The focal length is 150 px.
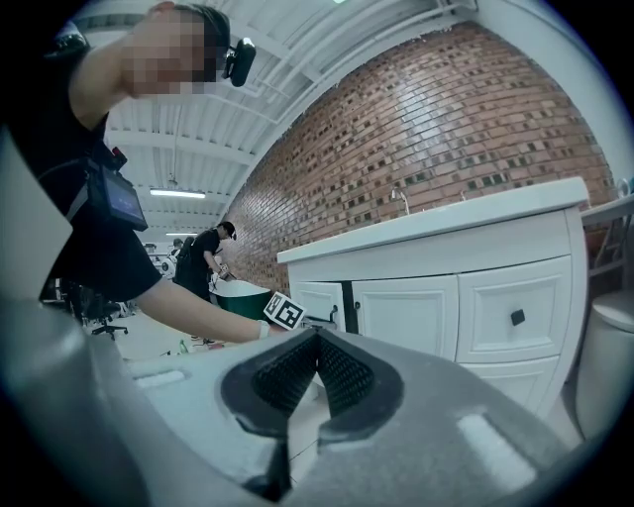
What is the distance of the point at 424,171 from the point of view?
651 mm

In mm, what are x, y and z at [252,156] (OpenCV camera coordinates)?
(-1228, -1841, 2380)

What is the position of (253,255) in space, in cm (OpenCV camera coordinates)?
(-99.9, 1.2, 220.8)

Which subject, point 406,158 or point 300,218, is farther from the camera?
point 300,218

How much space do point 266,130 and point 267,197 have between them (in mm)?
1261

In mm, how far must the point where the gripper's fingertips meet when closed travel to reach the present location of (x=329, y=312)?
453

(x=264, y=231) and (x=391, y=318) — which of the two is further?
(x=264, y=231)

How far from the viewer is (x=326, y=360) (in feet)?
0.285

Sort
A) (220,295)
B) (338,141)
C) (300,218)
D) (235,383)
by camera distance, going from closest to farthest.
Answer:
(235,383) < (338,141) < (300,218) < (220,295)

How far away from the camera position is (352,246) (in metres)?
0.411

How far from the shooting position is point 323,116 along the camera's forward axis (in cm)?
113.9

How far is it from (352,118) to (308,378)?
1.481 m

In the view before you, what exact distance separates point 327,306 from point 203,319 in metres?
0.395

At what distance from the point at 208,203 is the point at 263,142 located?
2895mm

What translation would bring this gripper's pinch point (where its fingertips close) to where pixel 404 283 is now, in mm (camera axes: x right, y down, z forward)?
(228, 20, 241)

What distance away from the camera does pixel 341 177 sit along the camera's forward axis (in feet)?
3.415

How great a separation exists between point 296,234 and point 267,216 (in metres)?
0.671

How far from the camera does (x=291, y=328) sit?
1.084 ft

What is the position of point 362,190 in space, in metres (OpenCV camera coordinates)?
(0.294, -0.429, 0.928)

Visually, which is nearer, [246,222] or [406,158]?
[406,158]

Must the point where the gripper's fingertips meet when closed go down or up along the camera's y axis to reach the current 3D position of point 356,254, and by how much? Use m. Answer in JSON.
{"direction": "up", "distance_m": 0.054}

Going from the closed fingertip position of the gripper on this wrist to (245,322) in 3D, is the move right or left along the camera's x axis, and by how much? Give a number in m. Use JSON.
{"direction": "left", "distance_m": 0.162}

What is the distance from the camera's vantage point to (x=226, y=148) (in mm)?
2047

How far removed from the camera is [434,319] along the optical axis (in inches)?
11.51

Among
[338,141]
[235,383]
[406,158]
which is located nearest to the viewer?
[235,383]

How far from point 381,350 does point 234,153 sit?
3.190 meters

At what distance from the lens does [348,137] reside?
976 millimetres
